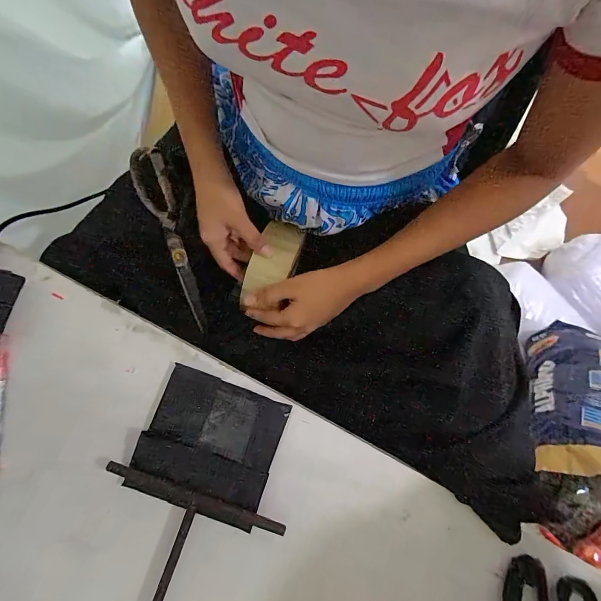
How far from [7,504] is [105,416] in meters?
0.121

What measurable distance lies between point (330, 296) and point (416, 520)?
0.800 ft

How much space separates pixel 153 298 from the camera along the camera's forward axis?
18.14 inches

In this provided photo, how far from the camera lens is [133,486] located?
0.341m

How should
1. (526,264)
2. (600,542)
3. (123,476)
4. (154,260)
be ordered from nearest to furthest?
(123,476) → (154,260) → (600,542) → (526,264)

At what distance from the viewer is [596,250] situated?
3.671 ft

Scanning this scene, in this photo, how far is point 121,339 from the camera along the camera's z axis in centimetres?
36.8

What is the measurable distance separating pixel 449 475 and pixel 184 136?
47.9 cm

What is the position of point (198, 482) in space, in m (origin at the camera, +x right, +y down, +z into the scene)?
(-0.100, 0.178, 0.333)

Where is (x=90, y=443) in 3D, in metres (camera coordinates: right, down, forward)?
(-0.217, 0.148, 0.354)

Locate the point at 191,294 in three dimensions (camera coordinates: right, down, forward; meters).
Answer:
(-0.149, -0.008, 0.467)

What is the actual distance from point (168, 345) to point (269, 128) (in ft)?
0.818

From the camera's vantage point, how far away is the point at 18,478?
34.5cm

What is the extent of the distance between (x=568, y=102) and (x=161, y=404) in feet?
1.459

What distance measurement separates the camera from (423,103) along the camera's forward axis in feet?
0.675

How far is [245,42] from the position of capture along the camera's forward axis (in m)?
0.219

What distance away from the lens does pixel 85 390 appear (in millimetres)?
362

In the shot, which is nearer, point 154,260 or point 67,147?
point 154,260

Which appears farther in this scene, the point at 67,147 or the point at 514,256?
the point at 514,256

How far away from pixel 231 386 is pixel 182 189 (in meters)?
0.255

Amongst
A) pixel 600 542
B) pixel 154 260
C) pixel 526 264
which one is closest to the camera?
pixel 154 260

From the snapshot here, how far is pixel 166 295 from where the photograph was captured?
0.467 m

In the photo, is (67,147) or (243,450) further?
(67,147)
